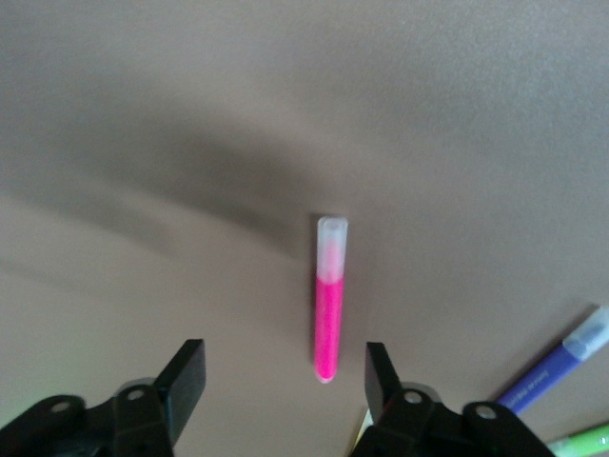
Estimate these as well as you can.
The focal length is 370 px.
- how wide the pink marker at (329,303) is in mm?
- 16 mm
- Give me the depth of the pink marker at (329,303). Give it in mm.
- 222 mm
